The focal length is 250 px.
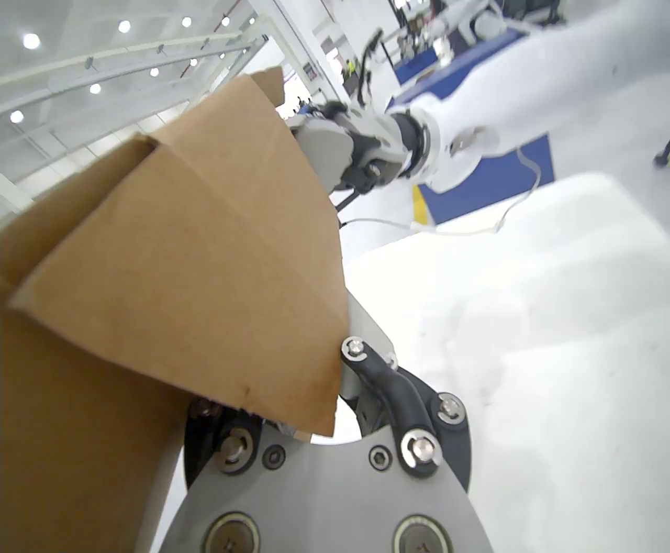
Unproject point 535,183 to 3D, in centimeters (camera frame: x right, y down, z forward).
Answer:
(104.7, -50.3, 119.4)

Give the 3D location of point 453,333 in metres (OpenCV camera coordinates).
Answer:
(0.209, 0.082, 0.409)

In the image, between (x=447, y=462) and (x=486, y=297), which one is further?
(x=486, y=297)

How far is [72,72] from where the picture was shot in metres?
3.136

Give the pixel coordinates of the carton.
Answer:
[174,251]

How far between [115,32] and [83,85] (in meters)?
1.174

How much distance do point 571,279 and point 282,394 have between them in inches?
18.45

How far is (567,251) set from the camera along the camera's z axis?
37.7cm

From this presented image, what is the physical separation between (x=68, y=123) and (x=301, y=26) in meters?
5.055

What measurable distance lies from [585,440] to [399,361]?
0.248m

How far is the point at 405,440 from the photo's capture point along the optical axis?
6.0 cm

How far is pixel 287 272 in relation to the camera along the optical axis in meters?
0.076

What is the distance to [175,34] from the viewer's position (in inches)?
172.41

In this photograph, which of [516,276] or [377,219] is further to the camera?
[377,219]

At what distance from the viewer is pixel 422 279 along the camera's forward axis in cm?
52.5

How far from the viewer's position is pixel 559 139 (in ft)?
4.923

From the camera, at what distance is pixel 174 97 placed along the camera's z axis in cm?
547.4

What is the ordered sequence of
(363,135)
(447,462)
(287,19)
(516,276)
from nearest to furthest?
(447,462) → (363,135) → (516,276) → (287,19)
